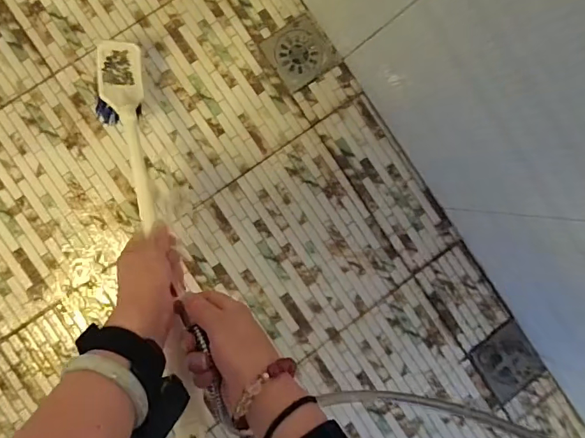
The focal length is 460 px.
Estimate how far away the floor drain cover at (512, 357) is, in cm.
77.7
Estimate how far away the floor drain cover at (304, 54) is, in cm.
77.6
